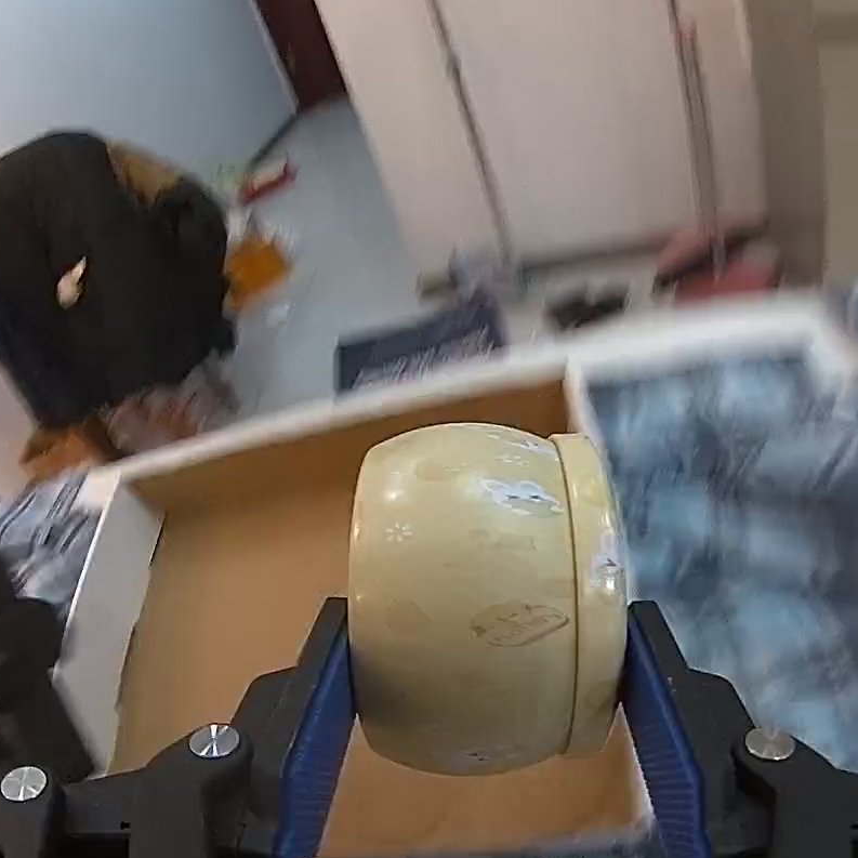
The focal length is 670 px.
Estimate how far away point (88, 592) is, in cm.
26.9
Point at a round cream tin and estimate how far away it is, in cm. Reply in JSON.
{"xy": [476, 599], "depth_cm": 9.7}
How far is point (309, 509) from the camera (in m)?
0.311
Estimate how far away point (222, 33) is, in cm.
299.2
